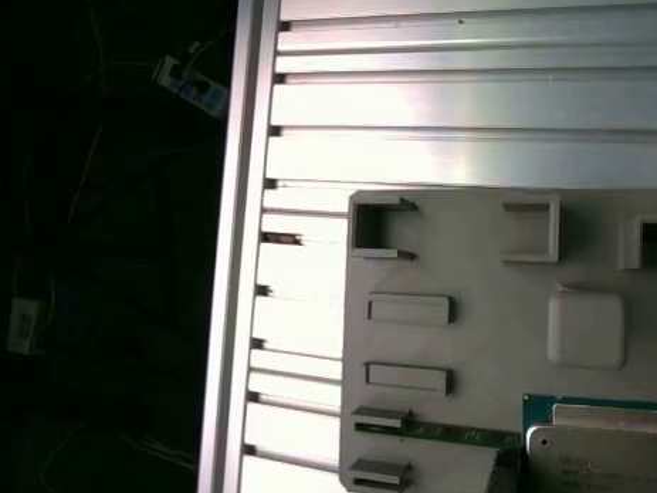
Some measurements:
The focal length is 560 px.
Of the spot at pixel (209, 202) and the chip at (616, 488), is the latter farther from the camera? no
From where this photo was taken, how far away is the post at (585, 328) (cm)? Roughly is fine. 20 cm
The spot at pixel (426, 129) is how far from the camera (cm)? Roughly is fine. 34 cm
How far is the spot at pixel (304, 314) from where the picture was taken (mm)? 360 mm
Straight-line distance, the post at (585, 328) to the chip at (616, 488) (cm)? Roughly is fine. 7 cm
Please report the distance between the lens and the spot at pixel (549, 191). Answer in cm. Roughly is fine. 31 cm
